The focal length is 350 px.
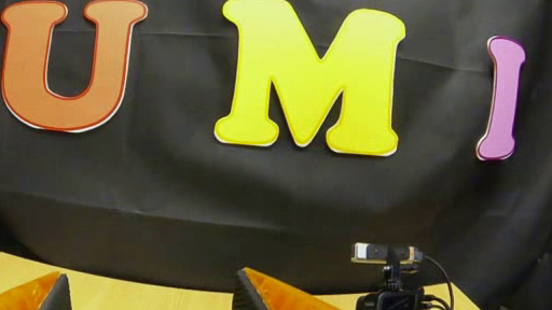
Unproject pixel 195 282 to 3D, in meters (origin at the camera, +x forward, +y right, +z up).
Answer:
(0.616, -0.139, -0.283)

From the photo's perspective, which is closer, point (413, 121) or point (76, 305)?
point (76, 305)

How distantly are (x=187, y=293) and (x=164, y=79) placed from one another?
45.0cm

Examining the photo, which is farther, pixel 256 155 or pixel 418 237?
pixel 418 237

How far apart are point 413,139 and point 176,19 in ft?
1.65

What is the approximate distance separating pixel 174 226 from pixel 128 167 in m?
0.14

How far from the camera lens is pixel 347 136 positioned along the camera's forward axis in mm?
609

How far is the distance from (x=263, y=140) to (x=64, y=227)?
1.365ft

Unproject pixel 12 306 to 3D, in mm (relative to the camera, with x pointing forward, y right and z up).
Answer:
(87, -89, -67)

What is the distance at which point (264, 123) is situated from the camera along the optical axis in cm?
58.6

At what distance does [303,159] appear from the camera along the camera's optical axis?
59.7cm

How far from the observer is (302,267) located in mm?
641

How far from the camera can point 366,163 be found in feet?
2.03

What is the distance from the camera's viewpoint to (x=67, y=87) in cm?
53.0

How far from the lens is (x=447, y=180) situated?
0.65m

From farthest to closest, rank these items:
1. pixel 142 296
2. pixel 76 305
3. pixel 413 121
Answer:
pixel 413 121 → pixel 142 296 → pixel 76 305

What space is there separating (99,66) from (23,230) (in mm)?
412

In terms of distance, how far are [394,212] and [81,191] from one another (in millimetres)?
591

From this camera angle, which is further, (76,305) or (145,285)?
(145,285)

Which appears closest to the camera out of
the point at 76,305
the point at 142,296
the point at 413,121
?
the point at 76,305

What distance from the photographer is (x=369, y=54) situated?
601 millimetres

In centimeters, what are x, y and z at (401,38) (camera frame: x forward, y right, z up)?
(60.7, 26.0, 24.1)

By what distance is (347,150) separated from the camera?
61.1cm
